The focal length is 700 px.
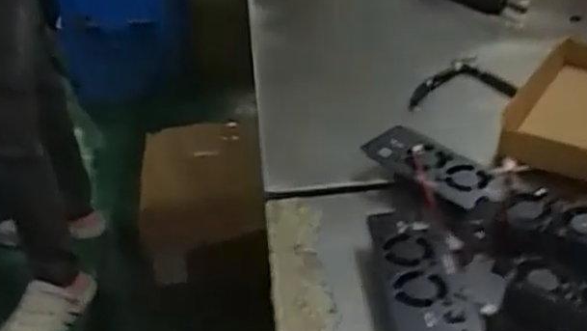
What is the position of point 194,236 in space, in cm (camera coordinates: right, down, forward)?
(-24.9, 18.2, 180.1)

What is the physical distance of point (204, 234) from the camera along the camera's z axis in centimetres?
178.3

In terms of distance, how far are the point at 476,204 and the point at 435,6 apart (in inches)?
25.04

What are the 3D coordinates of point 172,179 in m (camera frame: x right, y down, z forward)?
(-0.321, 0.040, 1.913)

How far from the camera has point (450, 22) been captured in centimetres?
107.7

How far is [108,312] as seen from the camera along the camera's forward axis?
5.469 feet

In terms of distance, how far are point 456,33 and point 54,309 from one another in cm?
113.4

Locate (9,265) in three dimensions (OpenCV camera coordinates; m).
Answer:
(-0.853, 0.305, 2.185)

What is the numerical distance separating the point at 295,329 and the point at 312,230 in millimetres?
115

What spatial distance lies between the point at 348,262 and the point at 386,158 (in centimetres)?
12.4

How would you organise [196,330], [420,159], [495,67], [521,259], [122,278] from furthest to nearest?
[122,278] > [196,330] > [495,67] > [420,159] > [521,259]

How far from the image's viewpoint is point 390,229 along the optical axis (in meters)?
0.54

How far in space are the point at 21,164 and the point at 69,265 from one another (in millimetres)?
262

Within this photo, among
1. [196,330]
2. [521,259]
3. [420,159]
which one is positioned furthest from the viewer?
[196,330]

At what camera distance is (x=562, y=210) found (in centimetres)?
49.8

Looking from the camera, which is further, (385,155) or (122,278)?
(122,278)

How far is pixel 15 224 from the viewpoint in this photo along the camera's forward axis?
186.7cm

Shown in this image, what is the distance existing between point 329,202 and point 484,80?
29.1 centimetres

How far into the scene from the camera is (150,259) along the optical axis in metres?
1.87

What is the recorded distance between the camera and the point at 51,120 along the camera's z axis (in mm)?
1833

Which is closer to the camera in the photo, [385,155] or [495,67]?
[385,155]

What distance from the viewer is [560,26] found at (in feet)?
3.27
